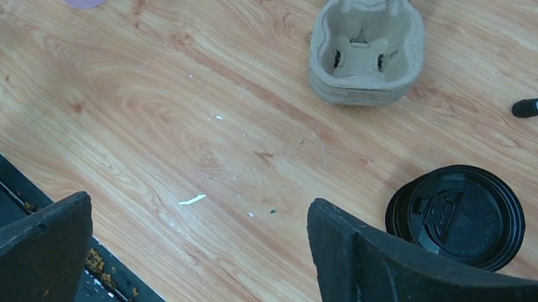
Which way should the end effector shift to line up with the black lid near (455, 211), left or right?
right
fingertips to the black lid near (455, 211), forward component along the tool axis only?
0.090 meters
